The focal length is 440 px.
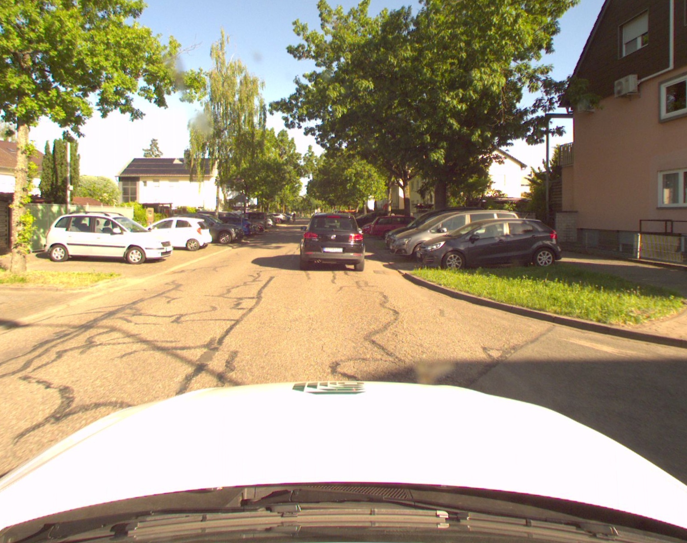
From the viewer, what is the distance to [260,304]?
7661 mm

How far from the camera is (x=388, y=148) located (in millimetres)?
21011

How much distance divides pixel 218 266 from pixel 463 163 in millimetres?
11322

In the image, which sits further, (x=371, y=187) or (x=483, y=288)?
(x=371, y=187)

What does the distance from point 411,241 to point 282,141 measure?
147 ft

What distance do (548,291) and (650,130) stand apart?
12.5m

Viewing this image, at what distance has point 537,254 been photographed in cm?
1263

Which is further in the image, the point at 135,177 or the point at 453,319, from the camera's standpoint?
the point at 135,177

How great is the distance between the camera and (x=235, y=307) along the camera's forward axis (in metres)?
7.44

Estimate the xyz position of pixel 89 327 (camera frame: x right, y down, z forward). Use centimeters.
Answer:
(-371, 79, 632)

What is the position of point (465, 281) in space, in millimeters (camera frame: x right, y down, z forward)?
(2721, 189, 10114)

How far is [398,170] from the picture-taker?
28949 mm

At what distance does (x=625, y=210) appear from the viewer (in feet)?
58.2

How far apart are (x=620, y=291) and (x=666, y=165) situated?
33.4 ft

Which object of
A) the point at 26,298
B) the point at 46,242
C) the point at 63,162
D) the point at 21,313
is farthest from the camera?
the point at 63,162

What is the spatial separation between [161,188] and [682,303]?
56.8 metres

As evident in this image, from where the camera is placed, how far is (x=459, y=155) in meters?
18.8

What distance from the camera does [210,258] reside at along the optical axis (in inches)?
692

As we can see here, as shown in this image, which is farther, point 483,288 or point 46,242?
point 46,242

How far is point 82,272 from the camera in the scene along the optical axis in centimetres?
1241

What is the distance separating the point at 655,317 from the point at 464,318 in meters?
2.68

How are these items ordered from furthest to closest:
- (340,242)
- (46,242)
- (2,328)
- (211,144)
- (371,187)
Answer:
(371,187), (211,144), (46,242), (340,242), (2,328)

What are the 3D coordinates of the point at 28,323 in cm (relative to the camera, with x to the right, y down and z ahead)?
(-506, 82, 691)
